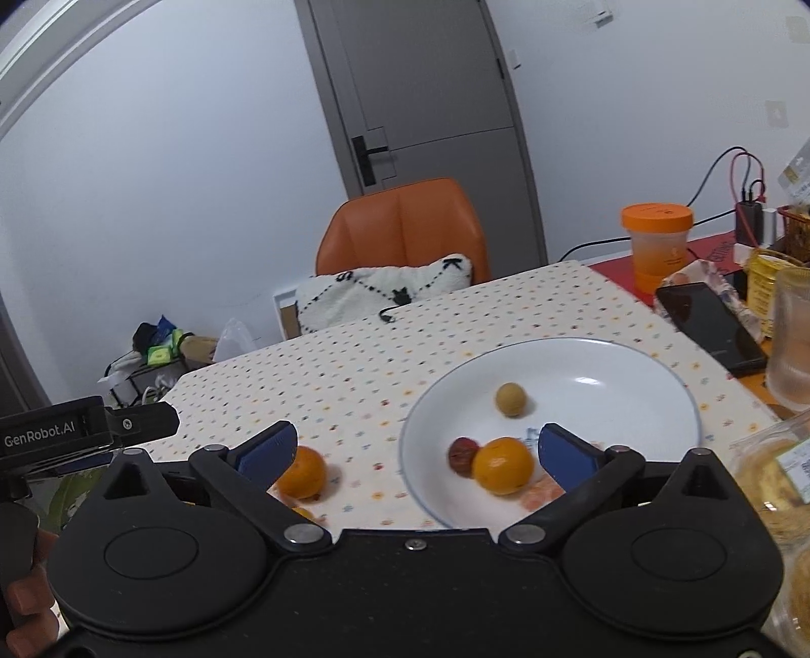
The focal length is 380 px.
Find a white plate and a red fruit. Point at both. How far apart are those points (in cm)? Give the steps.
White plate: pixel (611, 394), depth ≈ 27.4 cm
Red fruit: pixel (462, 451), depth ≈ 24.9 cm
Offset in the image plane ≈ 13.0 cm
Depth offset = 27.4 - 24.9 = 2.5 cm
Total distance = sqrt(offset in the image plane^2 + depth offset^2) = sqrt(13.0^2 + 2.5^2) = 13.2 cm
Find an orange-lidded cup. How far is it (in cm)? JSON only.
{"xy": [659, 229], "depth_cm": 37.9}
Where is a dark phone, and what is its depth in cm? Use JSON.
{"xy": [693, 307], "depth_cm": 33.7}
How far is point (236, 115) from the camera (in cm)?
141.7
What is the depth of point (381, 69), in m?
1.416
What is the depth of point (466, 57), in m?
1.431
